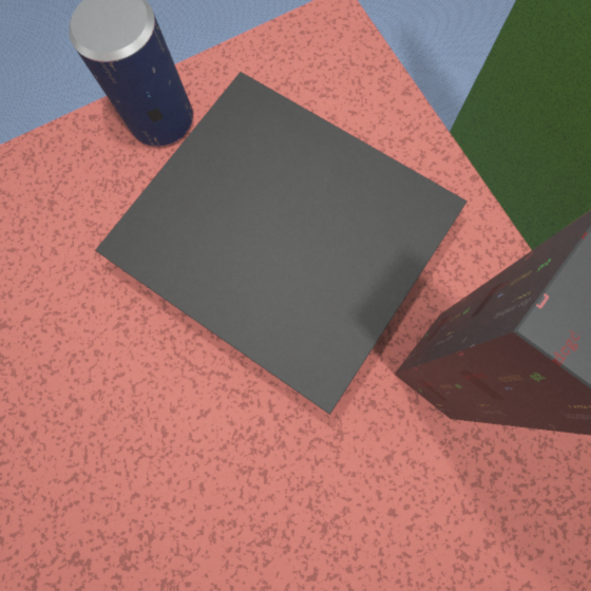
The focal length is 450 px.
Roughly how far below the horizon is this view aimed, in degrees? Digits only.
76
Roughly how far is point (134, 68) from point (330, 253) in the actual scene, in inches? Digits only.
8.3
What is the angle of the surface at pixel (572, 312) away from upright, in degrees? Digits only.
90
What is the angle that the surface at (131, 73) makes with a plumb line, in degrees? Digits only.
0
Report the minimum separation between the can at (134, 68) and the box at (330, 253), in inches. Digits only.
0.8
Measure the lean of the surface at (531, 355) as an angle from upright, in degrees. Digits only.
0
